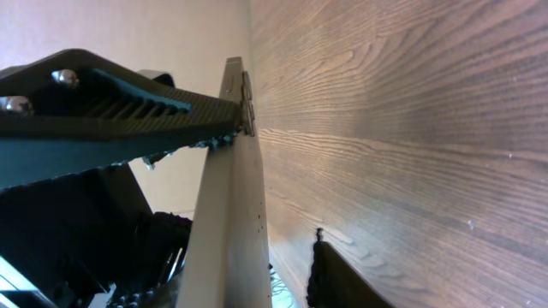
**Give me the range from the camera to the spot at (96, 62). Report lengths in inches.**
The spot at (96, 62) sits about 4.0 inches away.

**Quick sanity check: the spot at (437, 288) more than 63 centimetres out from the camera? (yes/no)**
No.

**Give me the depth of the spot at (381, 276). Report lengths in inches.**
About 14.8 inches from the camera.

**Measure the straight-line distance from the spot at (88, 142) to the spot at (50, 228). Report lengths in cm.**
Somewhere around 5.7 centimetres.

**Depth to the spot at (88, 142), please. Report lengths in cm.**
7.2 centimetres from the camera.

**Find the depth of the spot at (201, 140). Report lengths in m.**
It's about 0.084 metres away.

